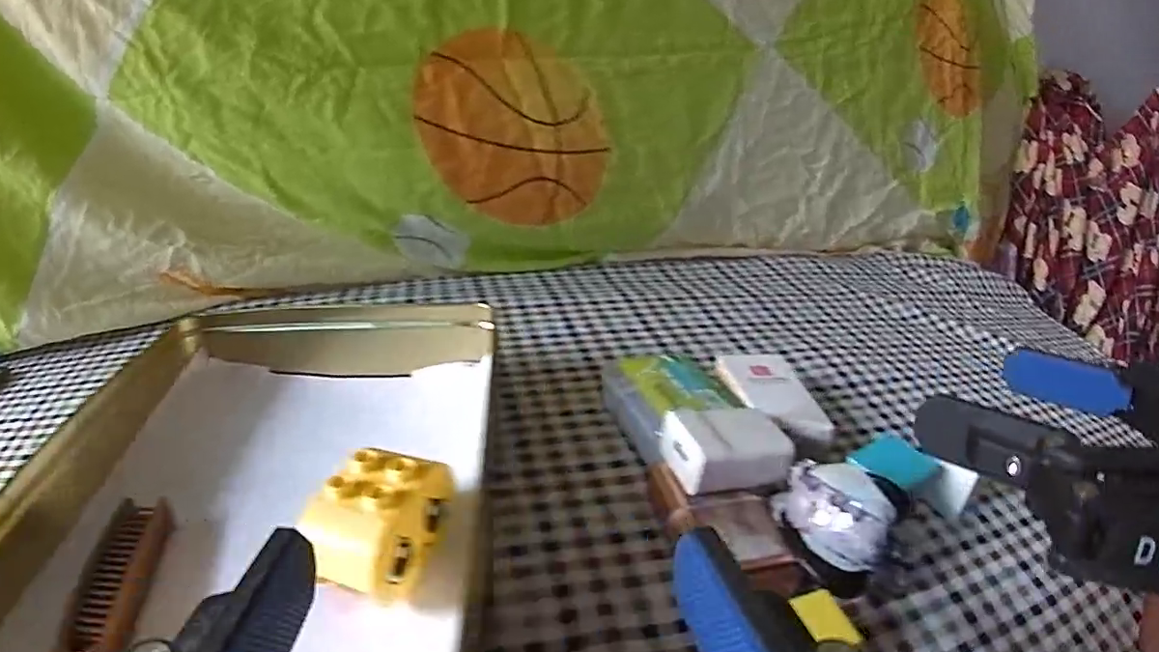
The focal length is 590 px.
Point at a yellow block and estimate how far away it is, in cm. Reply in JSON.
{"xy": [372, 525], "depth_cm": 18.3}
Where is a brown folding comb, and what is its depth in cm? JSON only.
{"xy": [120, 569], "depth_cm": 18.7}
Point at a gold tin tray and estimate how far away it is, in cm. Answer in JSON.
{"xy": [441, 334], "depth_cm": 32.8}
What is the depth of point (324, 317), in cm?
33.4
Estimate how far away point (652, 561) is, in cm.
22.0
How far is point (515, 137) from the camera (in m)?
0.425
